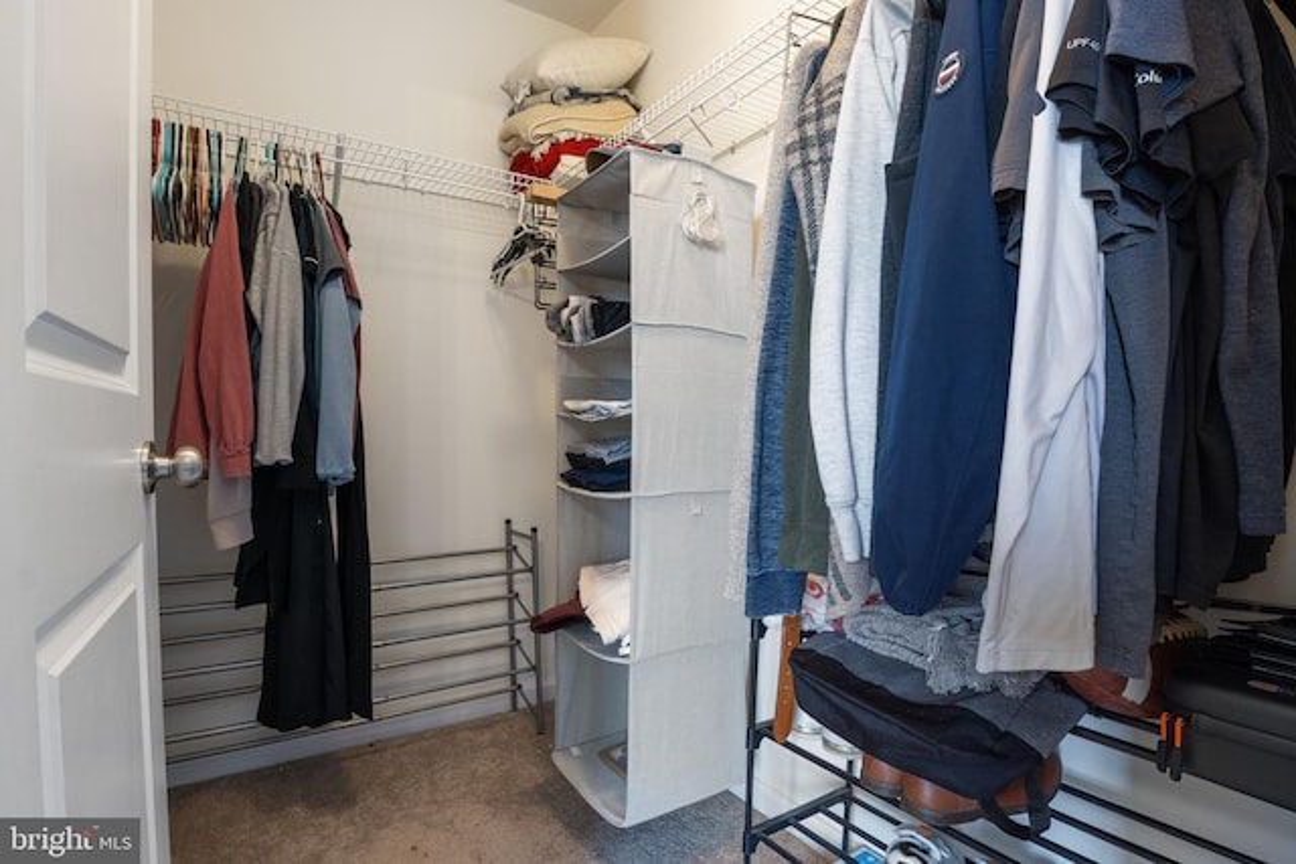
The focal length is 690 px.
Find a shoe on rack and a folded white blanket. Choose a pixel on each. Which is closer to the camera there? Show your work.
Shoe on rack: at (968, 808), depth ≈ 98.0 cm
Folded white blanket: at (563, 124), depth ≈ 195.2 cm
Compare the depths: 98.0 < 195.2
Closer to the camera: shoe on rack
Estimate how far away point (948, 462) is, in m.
0.83
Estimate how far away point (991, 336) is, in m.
0.84
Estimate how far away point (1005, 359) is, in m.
0.84
